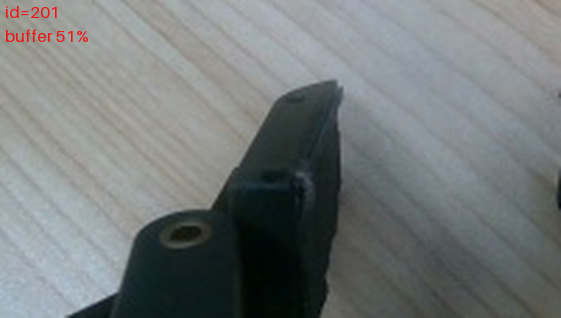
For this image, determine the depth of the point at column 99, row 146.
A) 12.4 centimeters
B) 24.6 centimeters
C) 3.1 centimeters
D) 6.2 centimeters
A
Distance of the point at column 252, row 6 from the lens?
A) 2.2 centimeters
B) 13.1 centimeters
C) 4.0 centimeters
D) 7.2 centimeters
B
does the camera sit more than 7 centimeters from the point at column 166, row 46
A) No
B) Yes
B
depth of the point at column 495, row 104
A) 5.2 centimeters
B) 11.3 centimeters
B
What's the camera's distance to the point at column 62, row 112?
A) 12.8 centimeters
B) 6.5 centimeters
A
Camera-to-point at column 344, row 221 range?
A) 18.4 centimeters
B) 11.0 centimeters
B
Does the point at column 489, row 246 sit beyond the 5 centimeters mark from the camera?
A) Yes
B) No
A
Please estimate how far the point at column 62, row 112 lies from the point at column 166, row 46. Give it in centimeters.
2.4 centimeters
